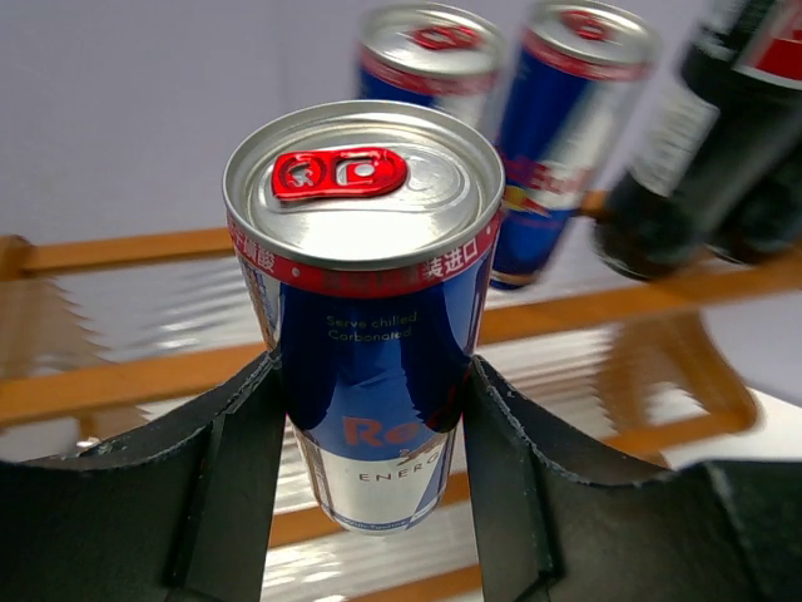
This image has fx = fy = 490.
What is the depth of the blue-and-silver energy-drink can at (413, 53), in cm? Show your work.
Actual span ≈ 4.7 cm
Edge pixels: (360, 40), (497, 75)
Apparent span = √((497 − 360)² + (75 − 40)²) = 141 px
Distance from the camera = focal length × actual span / apparent span = 490 × 4.7 / 141 = 16.3 cm
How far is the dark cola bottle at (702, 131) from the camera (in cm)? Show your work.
Actual span ≈ 5.9 cm
Edge pixels: (660, 109), (770, 167)
Apparent span = √((770 − 660)² + (167 − 109)²) = 124 px
Distance from the camera = focal length × actual span / apparent span = 490 × 5.9 / 124 = 23.3 cm
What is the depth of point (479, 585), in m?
0.420
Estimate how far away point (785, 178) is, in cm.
26.2
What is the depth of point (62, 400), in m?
0.206
